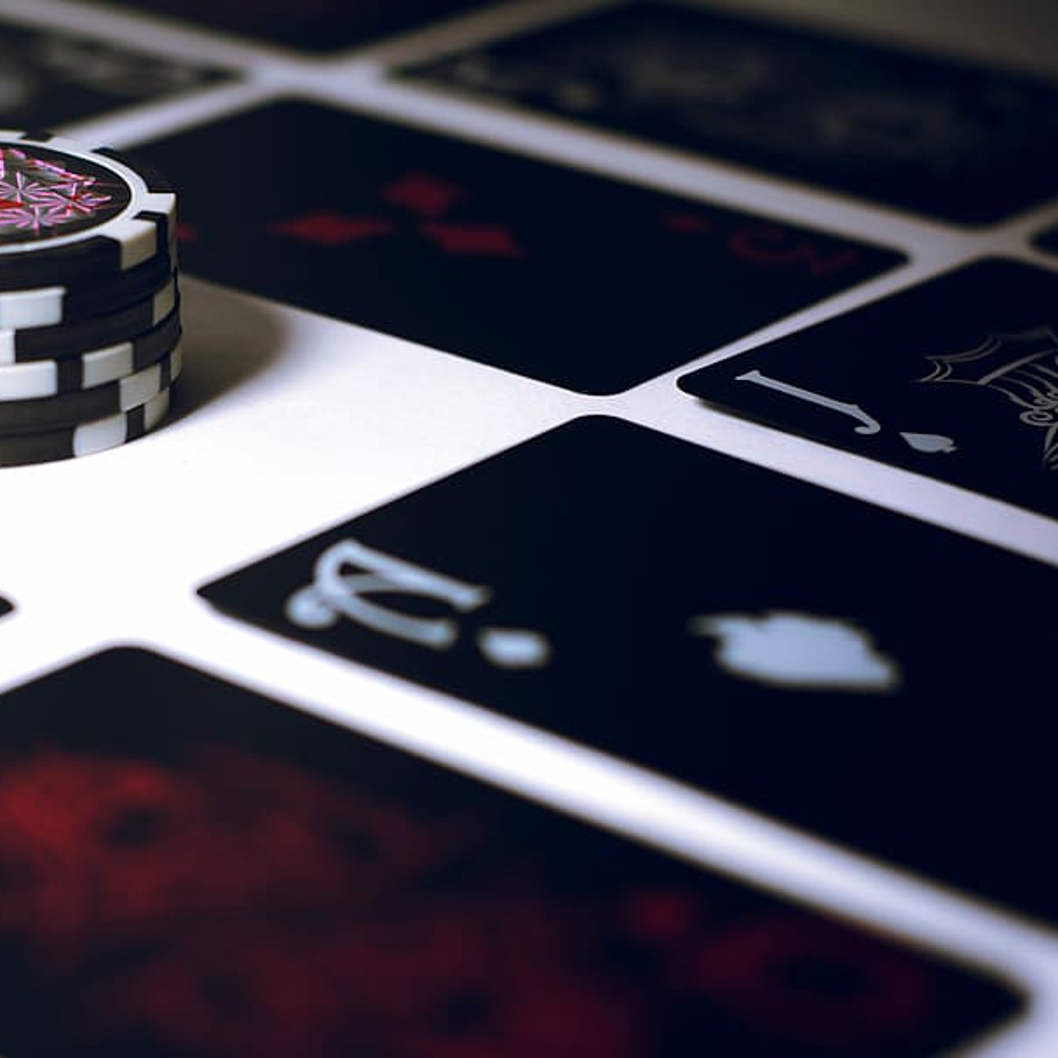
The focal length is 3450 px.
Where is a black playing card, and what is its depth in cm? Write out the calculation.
Position in the image: (485, 248)
Edges: (145, 154), (893, 264)
Span in pixels = sqrt((893 - 145)**2 + (264 - 154)**2) = 756 px
True span ~ 8.3 cm
Distance = focal length * true span / span in pixels = 3450 * 8.3 / 756 = 37.9 cm
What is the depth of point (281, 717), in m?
0.281
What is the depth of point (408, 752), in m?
0.277
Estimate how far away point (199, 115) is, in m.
0.422
